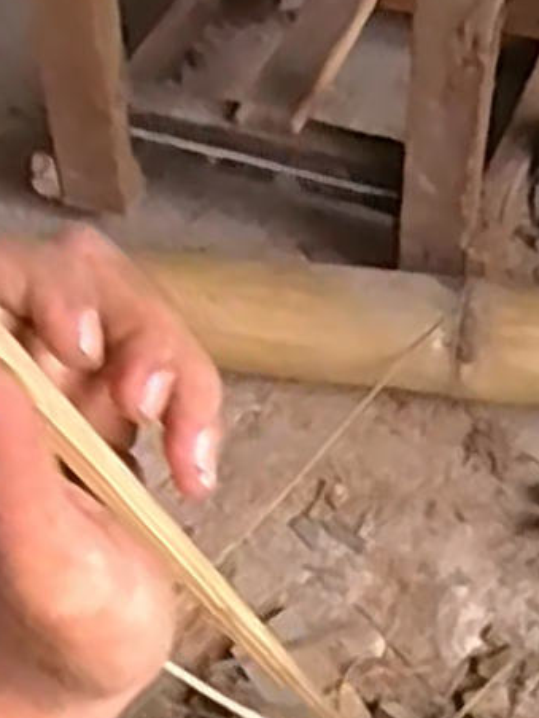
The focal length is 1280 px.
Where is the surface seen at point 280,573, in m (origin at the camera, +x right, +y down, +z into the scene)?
(0.009, 0.161, 0.948)

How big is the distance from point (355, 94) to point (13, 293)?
106.6cm

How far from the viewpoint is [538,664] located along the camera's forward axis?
2.891ft

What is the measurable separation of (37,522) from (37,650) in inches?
1.61

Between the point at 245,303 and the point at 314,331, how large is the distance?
6.2 cm

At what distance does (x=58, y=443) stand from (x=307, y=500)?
0.718m

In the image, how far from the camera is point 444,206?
1.035 metres

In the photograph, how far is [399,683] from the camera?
2.896 feet

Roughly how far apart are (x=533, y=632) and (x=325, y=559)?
0.530ft

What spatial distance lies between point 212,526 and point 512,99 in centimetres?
53.2

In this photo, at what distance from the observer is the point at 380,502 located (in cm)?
96.2

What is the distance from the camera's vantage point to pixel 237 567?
0.949 metres

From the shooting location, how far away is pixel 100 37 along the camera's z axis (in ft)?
3.532

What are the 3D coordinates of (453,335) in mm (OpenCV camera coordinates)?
(138, -17, 947)

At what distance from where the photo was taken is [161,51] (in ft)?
4.303

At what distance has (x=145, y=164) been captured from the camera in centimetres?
120.2

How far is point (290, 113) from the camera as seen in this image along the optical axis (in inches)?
43.14

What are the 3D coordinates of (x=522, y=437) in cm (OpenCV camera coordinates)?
(19.8, 6.1, 98.7)
